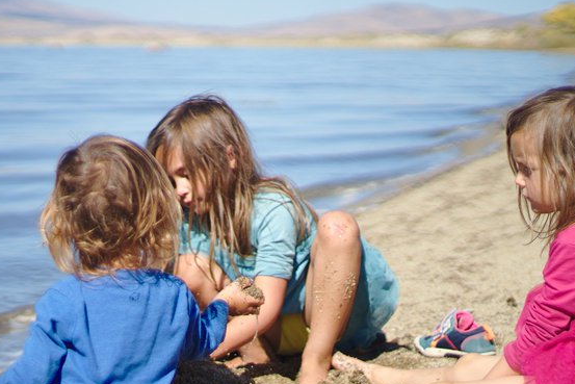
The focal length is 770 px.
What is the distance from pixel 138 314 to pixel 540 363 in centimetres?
124

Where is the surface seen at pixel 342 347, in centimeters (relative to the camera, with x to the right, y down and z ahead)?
(24, 69, 354)

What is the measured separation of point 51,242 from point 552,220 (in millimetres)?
1755

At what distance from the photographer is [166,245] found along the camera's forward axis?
2364 mm

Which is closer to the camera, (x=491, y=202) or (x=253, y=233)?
(x=253, y=233)

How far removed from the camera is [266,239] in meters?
2.94

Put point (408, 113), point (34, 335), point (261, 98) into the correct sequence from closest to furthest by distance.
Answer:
point (34, 335)
point (408, 113)
point (261, 98)

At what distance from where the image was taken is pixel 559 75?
978 inches

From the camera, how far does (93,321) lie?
2171mm

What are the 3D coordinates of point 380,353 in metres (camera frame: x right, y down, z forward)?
(0.41, 0.73, 3.65)

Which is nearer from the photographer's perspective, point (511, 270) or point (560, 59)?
point (511, 270)

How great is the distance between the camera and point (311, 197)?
7.85 meters

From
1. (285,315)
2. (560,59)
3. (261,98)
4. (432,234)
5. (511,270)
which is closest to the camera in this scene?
(285,315)

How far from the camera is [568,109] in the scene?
8.31 feet

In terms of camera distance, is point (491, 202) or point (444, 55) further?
point (444, 55)

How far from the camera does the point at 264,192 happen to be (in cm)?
301

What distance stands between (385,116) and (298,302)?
12956mm

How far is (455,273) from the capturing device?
15.5 feet

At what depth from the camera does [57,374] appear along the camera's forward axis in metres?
2.23

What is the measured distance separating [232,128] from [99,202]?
794mm

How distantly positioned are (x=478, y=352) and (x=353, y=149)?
780 centimetres

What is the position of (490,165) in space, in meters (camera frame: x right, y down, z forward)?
(2.16, -0.29, 8.62)

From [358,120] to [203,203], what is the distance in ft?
40.4
